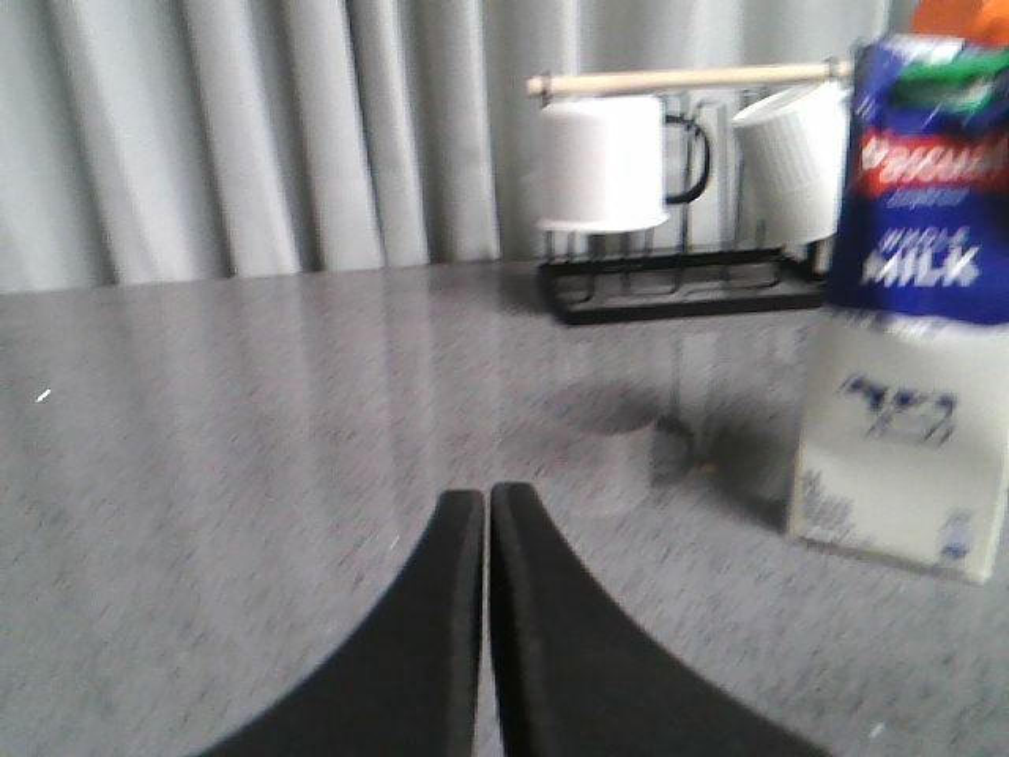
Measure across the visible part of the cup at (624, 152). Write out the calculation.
Real size ≈ 8.9 cm
Edge pixels: (624, 96), (624, 231)
Size in pixels = 231 − 96 = 135 px
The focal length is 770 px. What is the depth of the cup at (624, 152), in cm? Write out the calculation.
Distance = focal length × real size / size in pixels = 770 × 8.9 / 135 = 50.8 cm
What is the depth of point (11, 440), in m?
0.441
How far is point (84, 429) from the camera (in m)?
0.450
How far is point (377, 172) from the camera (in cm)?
71.9
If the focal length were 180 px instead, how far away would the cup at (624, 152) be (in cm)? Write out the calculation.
Distance = focal length × real size / size in pixels = 180 × 8.9 / 135 = 11.9 cm
